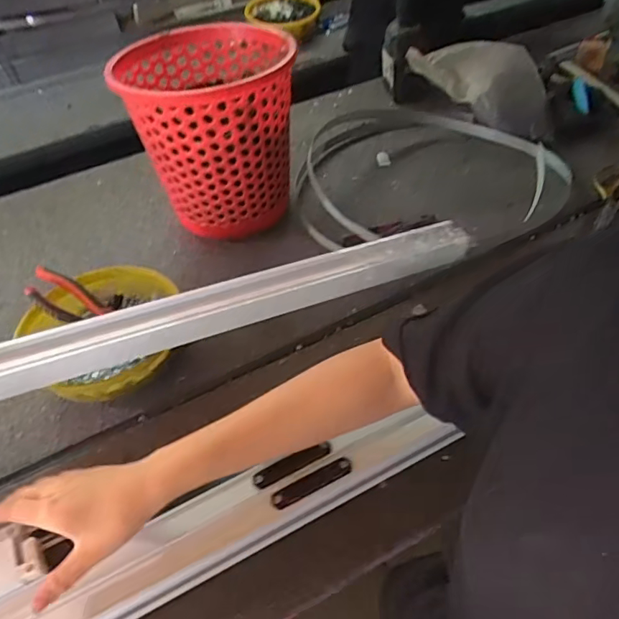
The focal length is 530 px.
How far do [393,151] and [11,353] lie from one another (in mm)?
689

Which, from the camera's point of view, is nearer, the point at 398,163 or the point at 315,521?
the point at 315,521

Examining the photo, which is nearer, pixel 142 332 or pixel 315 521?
pixel 315 521

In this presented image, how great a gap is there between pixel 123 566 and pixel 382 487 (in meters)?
0.245

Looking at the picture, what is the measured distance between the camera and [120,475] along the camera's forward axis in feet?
1.435

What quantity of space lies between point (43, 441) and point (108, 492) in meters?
0.209

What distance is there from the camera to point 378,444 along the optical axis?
0.517 m

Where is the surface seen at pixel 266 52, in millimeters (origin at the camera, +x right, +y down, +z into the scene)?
(-64, -387, 798)

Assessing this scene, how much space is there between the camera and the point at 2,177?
1.300 m

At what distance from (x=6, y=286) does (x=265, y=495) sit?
54.0 cm

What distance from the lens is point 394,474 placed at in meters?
0.529

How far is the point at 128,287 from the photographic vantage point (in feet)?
2.258

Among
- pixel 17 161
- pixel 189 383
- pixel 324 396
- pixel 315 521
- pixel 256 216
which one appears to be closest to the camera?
pixel 324 396

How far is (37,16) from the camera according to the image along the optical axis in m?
1.580

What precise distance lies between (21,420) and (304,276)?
36.4 centimetres

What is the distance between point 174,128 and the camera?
65.9cm

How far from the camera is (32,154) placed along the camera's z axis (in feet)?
4.245

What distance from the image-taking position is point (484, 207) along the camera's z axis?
0.806m

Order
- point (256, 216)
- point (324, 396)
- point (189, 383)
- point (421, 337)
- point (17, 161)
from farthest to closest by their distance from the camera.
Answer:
point (17, 161) > point (256, 216) > point (189, 383) > point (324, 396) > point (421, 337)

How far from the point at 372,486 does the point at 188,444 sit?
0.623 ft

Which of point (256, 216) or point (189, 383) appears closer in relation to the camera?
point (189, 383)

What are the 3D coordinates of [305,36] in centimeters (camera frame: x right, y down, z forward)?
(-1.2, -82.2, 159.4)

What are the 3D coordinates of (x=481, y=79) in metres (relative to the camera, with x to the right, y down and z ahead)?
(0.290, -0.387, 0.892)
